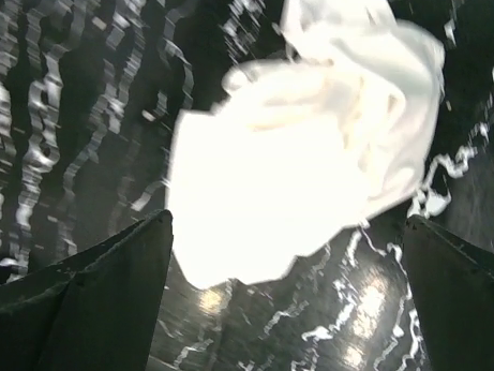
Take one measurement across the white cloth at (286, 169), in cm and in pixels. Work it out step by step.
True span: about 24.3 cm
Edge pixels: (213, 285), (389, 7)
Span in the image = sqrt((389 - 213)^2 + (285 - 7)^2) = 329 px
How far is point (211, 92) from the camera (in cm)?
33.0
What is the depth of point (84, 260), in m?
0.101
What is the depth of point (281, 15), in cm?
31.4
